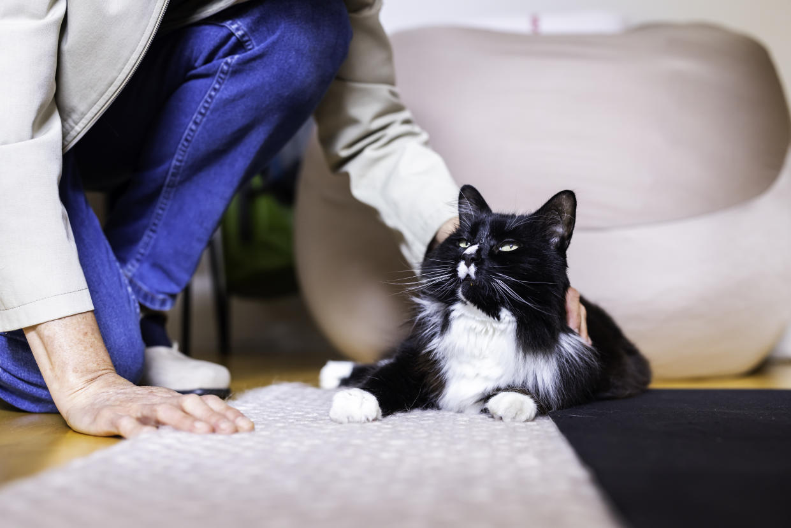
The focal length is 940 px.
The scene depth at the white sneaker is 3.9 ft.
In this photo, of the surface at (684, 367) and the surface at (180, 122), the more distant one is the surface at (684, 367).
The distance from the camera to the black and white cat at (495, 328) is 3.6 ft.
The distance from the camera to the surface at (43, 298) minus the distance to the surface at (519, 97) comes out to -1.7 ft.
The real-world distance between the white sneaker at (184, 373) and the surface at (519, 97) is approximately 2.2 ft.
